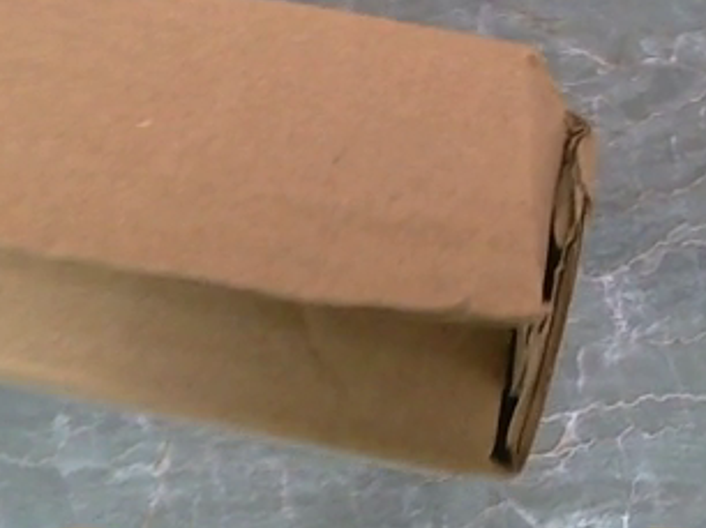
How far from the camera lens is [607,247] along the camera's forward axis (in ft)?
0.924

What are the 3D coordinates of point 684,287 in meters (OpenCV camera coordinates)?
(0.103, 0.007, 0.278)

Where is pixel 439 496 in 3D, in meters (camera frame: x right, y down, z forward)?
(0.026, 0.069, 0.269)

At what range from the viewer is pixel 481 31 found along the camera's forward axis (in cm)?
30.0

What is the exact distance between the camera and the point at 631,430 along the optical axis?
27.0 cm

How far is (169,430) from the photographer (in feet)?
0.913

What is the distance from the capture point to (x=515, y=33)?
0.299 m

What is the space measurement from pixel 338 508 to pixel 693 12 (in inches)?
7.81

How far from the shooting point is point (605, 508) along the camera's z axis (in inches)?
10.44

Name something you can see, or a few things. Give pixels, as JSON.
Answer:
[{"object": "paper box", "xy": [84, 151]}]

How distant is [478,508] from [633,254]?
9.1 cm

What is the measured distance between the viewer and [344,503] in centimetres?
27.0

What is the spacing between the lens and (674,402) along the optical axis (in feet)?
0.887
